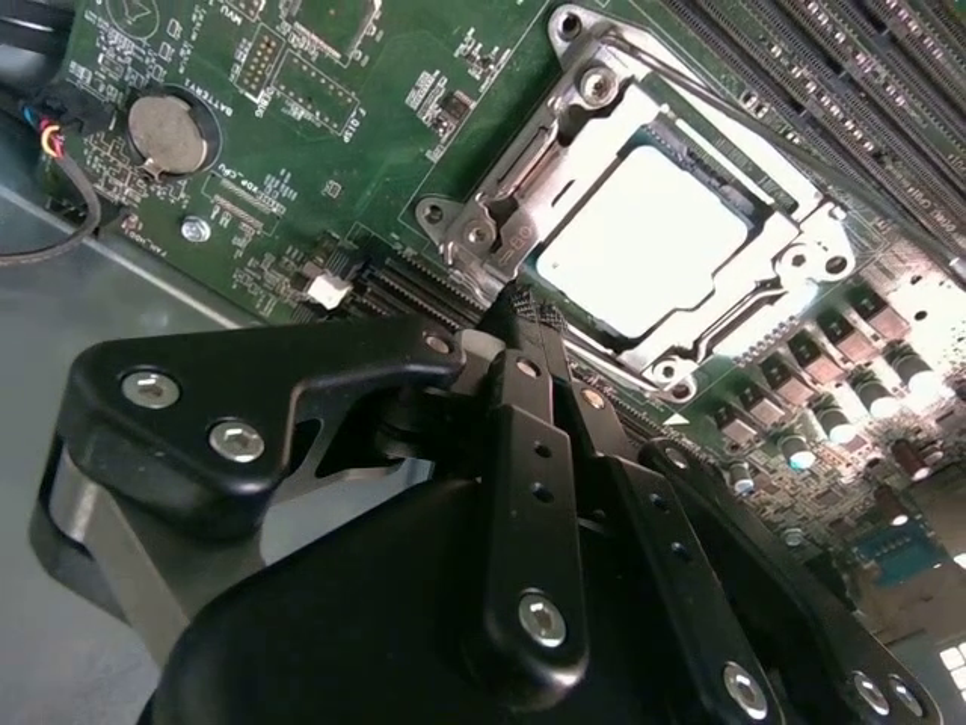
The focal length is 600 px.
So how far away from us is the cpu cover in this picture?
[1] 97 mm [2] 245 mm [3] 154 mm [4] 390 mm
[3]

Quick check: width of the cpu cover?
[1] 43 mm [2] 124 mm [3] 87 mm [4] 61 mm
[1]

